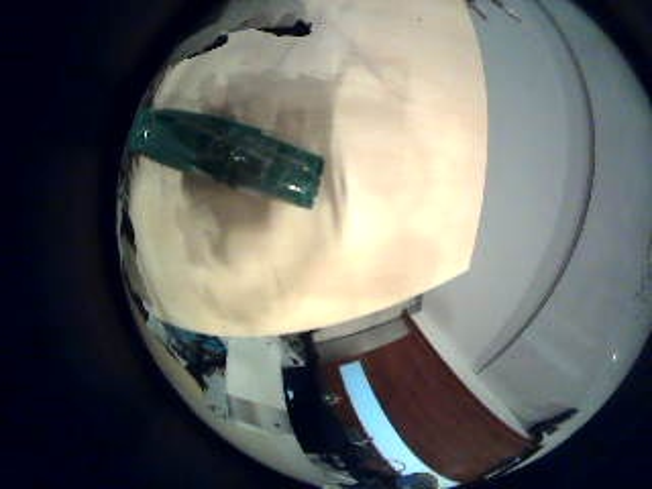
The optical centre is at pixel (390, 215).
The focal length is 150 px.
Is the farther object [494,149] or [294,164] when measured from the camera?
[494,149]

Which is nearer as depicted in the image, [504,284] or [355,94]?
[355,94]

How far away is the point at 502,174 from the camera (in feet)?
1.73

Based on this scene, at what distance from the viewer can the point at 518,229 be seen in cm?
49.7

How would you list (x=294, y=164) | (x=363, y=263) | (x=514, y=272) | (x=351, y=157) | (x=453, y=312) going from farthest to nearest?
(x=453, y=312) → (x=514, y=272) → (x=363, y=263) → (x=351, y=157) → (x=294, y=164)

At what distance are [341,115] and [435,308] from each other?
139.8 cm

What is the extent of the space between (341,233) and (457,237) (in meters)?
0.14

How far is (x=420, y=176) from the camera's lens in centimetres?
13.5

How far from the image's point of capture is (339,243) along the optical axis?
121 mm

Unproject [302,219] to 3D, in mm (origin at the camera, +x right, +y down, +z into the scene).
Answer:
(-66, 3, 103)

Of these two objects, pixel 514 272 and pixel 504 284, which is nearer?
pixel 514 272

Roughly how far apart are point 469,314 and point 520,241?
586 mm

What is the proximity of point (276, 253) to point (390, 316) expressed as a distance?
1.59 m

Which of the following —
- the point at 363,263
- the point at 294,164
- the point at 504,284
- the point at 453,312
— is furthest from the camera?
the point at 453,312

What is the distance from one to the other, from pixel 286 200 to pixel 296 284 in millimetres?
84

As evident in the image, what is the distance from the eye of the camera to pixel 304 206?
0.08 metres

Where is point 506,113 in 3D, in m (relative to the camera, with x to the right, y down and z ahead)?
(0.450, -0.401, 0.432)

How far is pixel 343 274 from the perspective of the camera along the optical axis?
13.2cm

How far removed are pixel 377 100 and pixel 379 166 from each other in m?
0.05

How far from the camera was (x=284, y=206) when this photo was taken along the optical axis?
0.10 m

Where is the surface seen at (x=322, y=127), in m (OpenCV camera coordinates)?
(-0.047, -0.060, 0.090)

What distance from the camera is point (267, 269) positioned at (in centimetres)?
10.0

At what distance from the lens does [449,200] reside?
160mm
